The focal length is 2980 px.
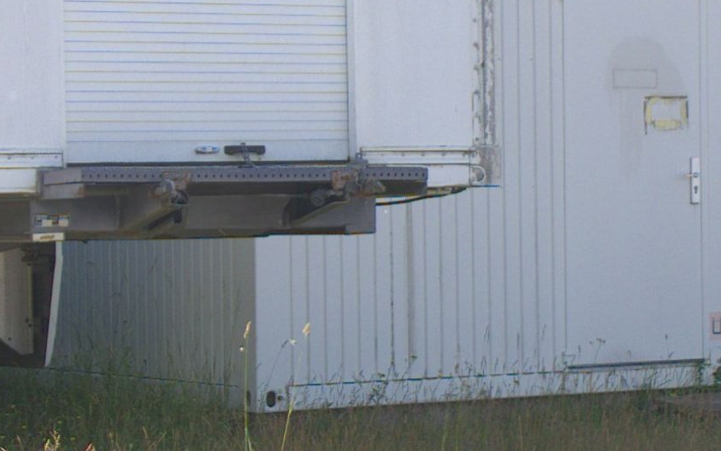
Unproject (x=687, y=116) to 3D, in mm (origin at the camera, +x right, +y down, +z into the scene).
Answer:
(1729, -577, 15902)

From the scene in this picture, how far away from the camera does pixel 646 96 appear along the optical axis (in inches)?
621

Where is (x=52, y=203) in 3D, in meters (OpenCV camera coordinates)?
(-1.08, -0.08, 10.38)

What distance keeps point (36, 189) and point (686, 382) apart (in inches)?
249

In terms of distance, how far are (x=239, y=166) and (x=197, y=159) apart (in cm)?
17

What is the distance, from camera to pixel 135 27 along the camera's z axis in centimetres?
1062

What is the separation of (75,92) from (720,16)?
20.8 feet

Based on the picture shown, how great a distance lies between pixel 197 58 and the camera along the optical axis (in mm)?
10751

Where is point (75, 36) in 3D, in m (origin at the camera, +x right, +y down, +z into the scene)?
(-1.00, -0.66, 10.47)

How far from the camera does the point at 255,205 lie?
1059 cm

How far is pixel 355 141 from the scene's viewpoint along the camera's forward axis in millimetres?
11077

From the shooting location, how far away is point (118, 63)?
415 inches

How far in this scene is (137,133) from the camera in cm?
1059

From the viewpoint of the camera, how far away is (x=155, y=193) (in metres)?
10.2

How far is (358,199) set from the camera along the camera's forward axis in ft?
35.0
